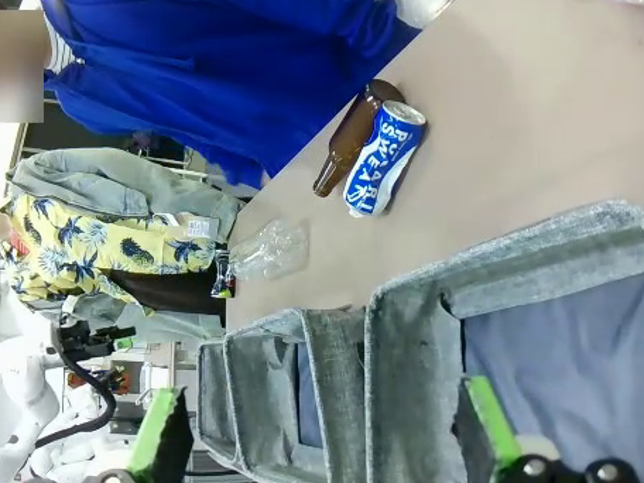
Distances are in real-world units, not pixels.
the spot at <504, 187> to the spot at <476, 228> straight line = 5.0 cm
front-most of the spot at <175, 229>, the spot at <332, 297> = the spot at <332, 297>
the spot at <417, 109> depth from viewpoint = 56.9 cm
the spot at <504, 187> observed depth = 43.6 cm
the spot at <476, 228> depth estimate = 46.5 cm
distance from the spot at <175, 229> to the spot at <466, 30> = 89.7 cm
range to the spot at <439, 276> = 40.5 cm
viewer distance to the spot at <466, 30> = 49.6 cm
